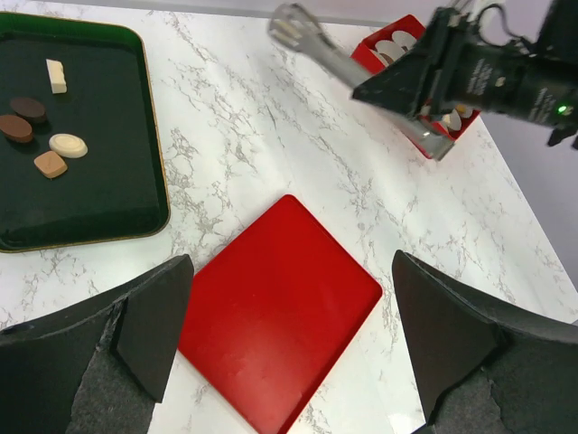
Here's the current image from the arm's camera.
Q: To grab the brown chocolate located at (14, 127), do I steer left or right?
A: left
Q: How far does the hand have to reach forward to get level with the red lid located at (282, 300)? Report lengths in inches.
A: ~5.0 in
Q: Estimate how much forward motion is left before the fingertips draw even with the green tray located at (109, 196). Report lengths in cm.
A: ~20.7 cm
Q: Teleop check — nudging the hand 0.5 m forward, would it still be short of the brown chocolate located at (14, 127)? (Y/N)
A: N
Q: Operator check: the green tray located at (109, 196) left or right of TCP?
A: left
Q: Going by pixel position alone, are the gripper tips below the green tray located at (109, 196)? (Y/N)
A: Y
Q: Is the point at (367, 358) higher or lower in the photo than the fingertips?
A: lower
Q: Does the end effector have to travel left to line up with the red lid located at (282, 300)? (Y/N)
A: Y
